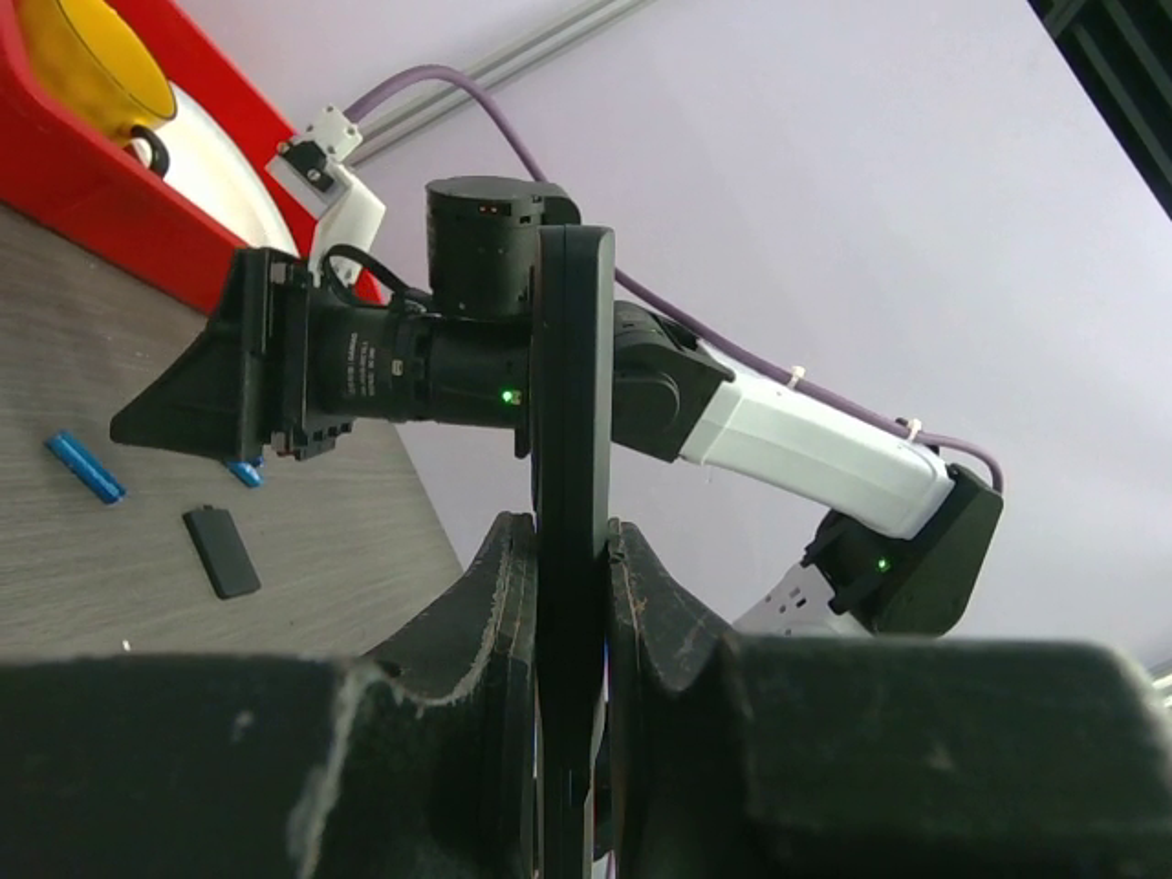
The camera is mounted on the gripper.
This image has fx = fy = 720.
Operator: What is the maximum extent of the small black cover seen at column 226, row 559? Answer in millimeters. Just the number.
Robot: 58
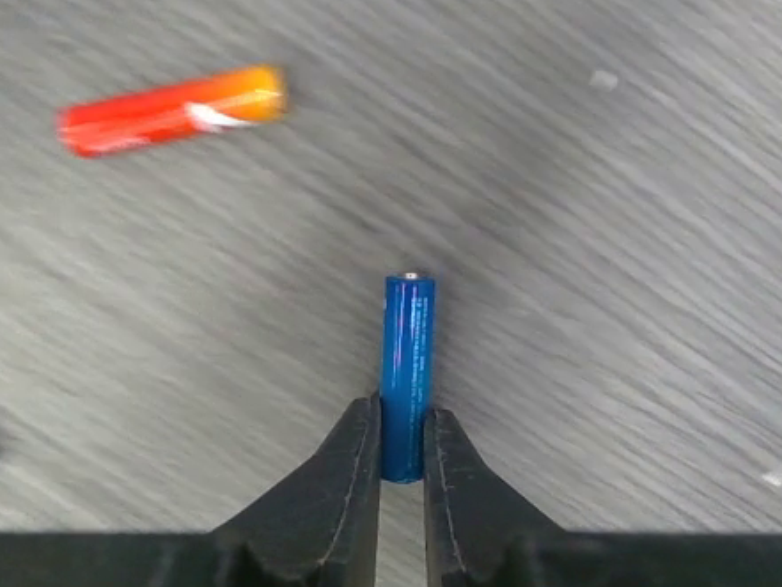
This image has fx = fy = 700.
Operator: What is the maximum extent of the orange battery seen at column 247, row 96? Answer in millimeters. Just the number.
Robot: 44
